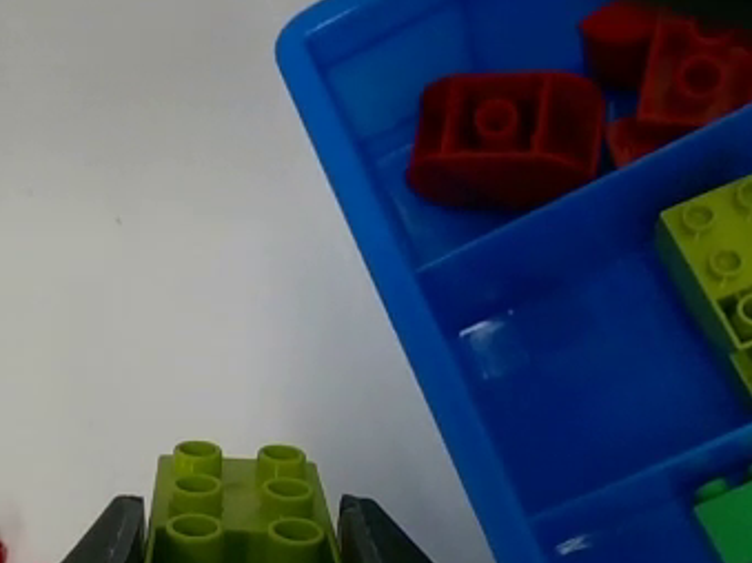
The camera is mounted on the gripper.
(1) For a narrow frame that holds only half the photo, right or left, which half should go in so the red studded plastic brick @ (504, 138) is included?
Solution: Right
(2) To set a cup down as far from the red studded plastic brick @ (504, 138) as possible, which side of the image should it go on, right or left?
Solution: Left
